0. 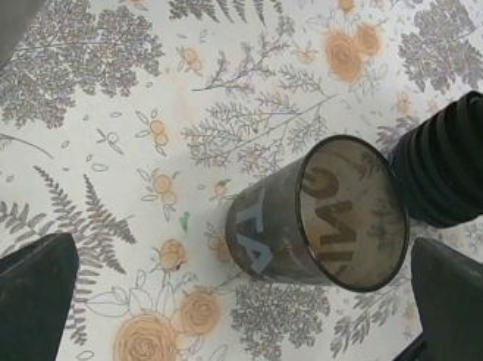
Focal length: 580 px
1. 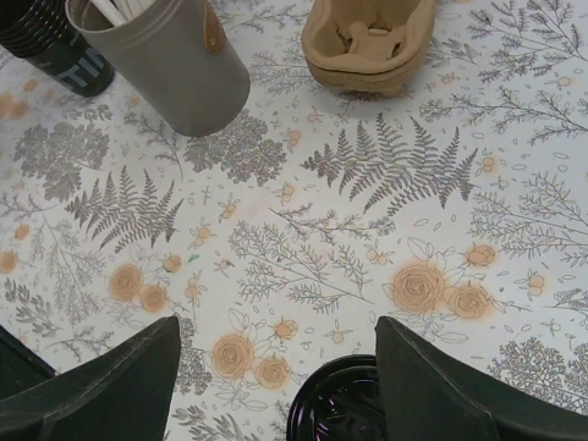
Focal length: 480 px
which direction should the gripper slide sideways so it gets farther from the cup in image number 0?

Left.

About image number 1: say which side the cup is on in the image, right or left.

Left.

